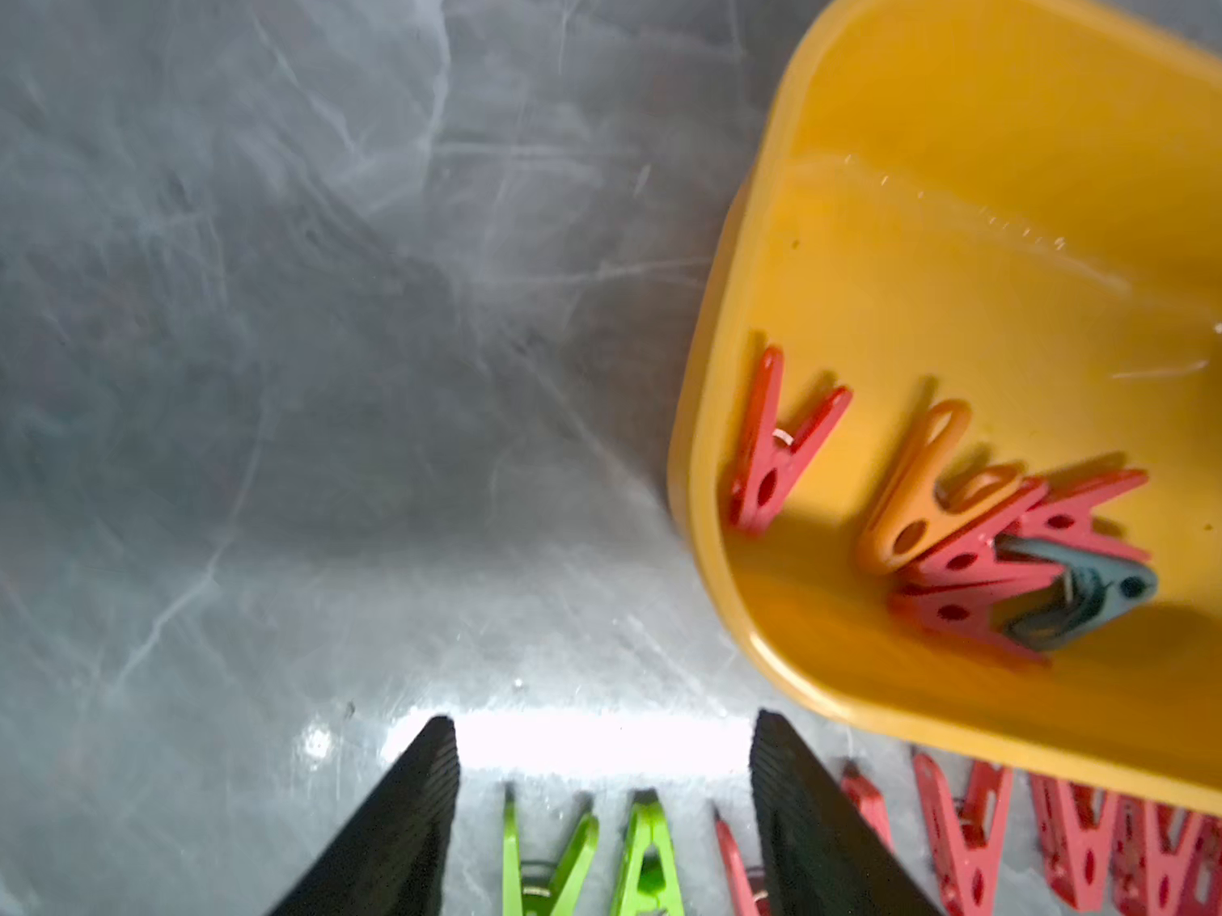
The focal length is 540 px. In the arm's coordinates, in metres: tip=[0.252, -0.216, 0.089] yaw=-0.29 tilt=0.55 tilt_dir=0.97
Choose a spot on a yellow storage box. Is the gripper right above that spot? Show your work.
Yellow storage box: at (957, 115)
Going straight down, the gripper lands at: (573, 617)
Error right in the image ≈ 0.105 m
Error up in the image ≈ 0.137 m
Image right, in the arm's axes = (cos(yaw), sin(yaw)) = (cos(-0.29), sin(-0.29)) = (0.958, -0.286)
Image up, in the arm's axes = (-sin(yaw), cos(yaw)) = (0.286, 0.958)
Move = error right × image right + error up × image up = 0.105 × (0.958, -0.286) + 0.137 × (0.286, 0.958) = (0.140, 0.101) m
New position = tip + move = (0.252, -0.216) + (0.140, 0.101) = (0.392, -0.115) m
Distance to move = √(0.140² + 0.101²) = 0.173 m
Lined up (within 0.02 m)? 0.173 ≥ 0.02, so no
